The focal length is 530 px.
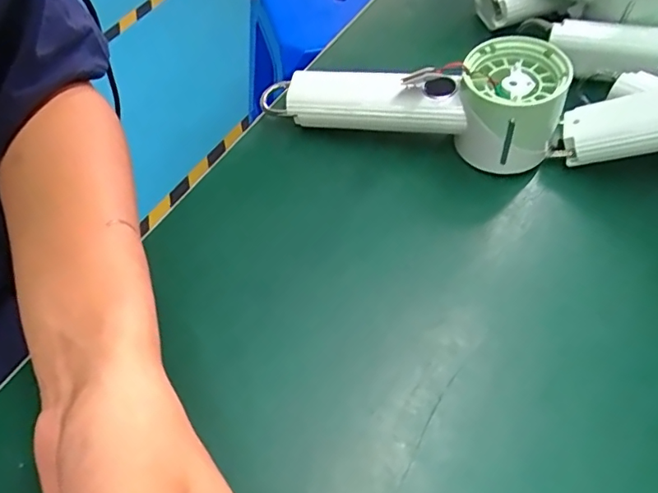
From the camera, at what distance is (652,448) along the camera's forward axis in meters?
0.27

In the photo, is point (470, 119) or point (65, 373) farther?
point (470, 119)

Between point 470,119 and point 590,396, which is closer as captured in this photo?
point 590,396

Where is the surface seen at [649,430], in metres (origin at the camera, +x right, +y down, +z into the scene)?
(0.168, 0.096, 0.276)

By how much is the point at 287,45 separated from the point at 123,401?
0.76 m

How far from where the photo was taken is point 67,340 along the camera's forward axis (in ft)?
0.73

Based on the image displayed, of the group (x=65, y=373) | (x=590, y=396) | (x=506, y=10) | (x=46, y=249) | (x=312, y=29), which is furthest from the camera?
(x=312, y=29)

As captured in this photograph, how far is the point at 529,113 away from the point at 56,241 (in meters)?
0.26

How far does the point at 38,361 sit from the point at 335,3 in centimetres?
84.4

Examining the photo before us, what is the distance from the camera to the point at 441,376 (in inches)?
10.92

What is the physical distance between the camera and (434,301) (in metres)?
0.31

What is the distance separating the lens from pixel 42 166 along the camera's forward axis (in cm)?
30.2

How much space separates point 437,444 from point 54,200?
9.29 inches

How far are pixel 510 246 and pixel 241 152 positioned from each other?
190mm

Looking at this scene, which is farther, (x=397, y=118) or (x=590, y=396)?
(x=397, y=118)

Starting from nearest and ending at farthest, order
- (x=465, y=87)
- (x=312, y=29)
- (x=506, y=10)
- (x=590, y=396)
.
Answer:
(x=590, y=396)
(x=465, y=87)
(x=506, y=10)
(x=312, y=29)

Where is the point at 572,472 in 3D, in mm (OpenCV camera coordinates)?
(124, 115, 267)

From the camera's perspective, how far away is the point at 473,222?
335 mm

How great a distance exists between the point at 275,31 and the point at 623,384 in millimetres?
770

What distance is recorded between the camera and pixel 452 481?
0.26 metres

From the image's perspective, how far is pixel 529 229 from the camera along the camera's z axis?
326 millimetres

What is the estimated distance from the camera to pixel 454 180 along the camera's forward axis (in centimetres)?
35.7

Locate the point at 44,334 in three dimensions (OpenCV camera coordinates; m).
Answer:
(-0.127, 0.039, 0.234)
